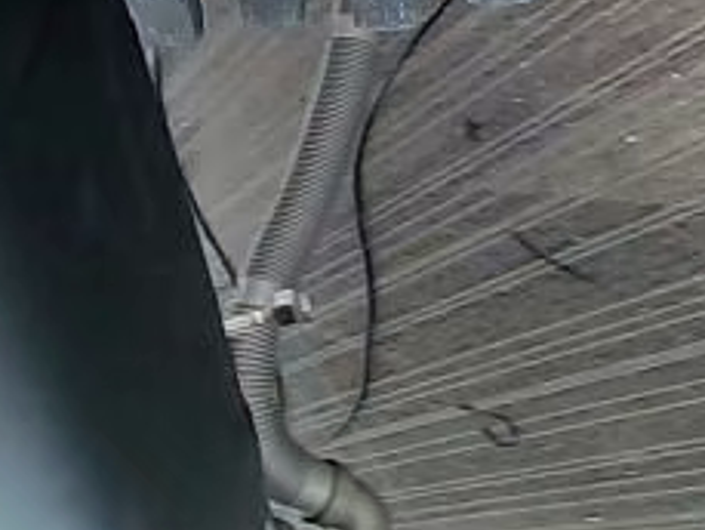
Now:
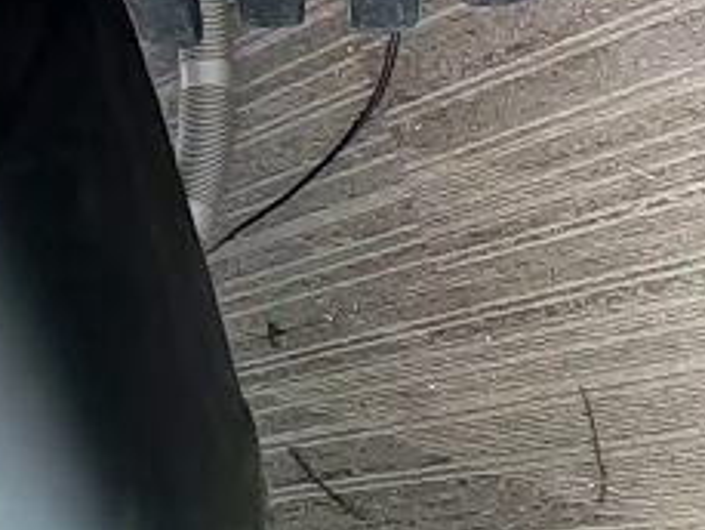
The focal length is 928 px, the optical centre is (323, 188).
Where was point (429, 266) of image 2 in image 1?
[602, 22]
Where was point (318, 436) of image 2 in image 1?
[534, 215]
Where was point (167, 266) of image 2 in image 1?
on the gripper
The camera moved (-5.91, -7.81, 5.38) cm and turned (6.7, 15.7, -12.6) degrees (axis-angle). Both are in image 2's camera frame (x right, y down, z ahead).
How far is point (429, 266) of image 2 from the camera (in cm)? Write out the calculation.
In image 1: (602, 22)
Lens distortion: small
Corrected for the turn = (602, 22) rotated by (-6.7, -15.7, 12.6) degrees = (356, 171)
Shift in y = 171 − 266 = -95 px
Pixels from centre = 171 − 188 = -17 px
Depth = (focal length × move down − pixels from centre × move ahead) / shift = (928 × (-7.81) − (-17) × 5.38) / (-95) = (-7247.68 − (-91.46)) / (-95) = -7156.22 / (-95) = 75.3 cm
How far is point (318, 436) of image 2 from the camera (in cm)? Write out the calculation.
In image 1: (534, 215)
Lens distortion: small
Corrected for the turn = (534, 215) rotated by (-6.7, -15.7, 12.6) degrees = (256, 340)
Shift in y = 340 − 436 = -96 px
Pixels from centre = 340 − 188 = 152 px
Depth = (focal length × move down − pixels from centre × move ahead) / shift = (928 × (-7.81) − 152 × 5.38) / (-96) = (-7247.68 − 817.76) / (-96) = -8065.44 / (-96) = 84.0 cm
